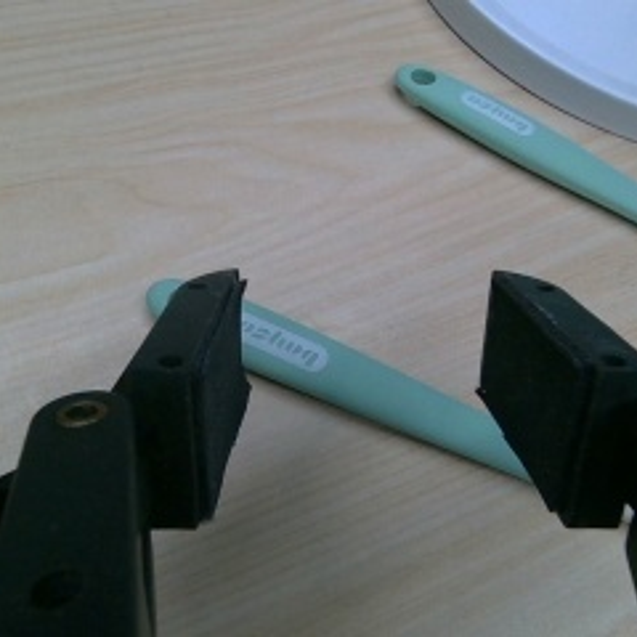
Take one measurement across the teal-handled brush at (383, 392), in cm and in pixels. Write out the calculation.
Real size ≈ 1.2 cm
Edges: (372, 418), (393, 370)
Size in pixels = √((393 − 372)² + (418 − 370)²) = 52 px
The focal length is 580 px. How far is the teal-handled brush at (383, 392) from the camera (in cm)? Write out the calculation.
Depth = focal length × real size ÷ size in pixels = 580 × 1.2 ÷ 52 = 13.4 cm
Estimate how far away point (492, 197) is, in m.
0.171
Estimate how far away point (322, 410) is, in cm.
13.4
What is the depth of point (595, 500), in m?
0.081
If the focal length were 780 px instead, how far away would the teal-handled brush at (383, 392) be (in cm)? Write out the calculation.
Depth = focal length × real size ÷ size in pixels = 780 × 1.2 ÷ 52 = 18.0 cm
